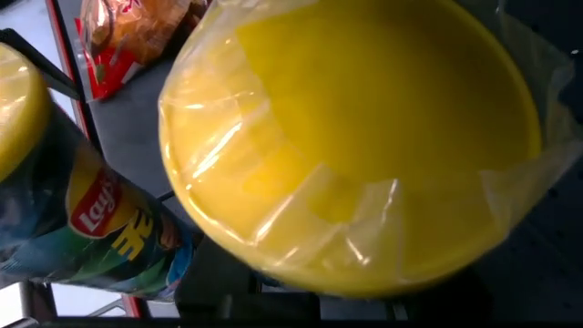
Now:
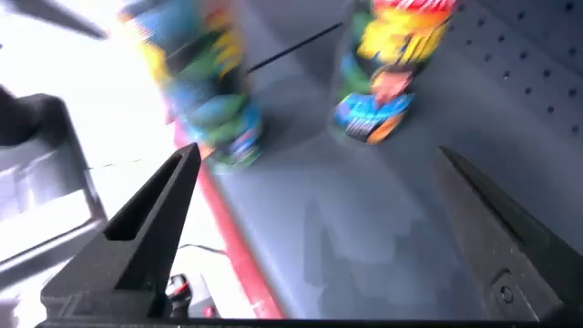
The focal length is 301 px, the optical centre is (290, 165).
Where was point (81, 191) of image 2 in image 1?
[17, 286]
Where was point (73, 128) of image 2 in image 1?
hidden
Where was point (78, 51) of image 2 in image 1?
hidden
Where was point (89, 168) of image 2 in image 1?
hidden
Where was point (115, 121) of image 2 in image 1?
hidden
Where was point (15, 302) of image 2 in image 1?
out of view
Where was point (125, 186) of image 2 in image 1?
hidden
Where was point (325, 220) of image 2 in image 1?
out of view
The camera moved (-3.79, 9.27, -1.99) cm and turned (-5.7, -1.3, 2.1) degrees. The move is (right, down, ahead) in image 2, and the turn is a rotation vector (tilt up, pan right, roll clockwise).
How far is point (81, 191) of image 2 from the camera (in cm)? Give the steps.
Match in image 1: (17, 286)
Lens distortion: small
Corrected for the turn = (17, 286) rotated by (5.7, 1.3, -2.1) degrees = (42, 260)
Disparity in y = 260 - 191 = 69 px
Pixels from centre = 260 - 165 = 95 px
Depth = (focal length * move down - pixels from centre * move ahead) / disparity = (301 * 9.27 - 95 * (-1.99)) / 69 = (2790.27 - (-189.05)) / 69 = 2979.32 / 69 = 43.2 cm
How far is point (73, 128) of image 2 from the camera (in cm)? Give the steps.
Match in image 1: hidden, so can't triangulate
Depth ~ 48.0 cm
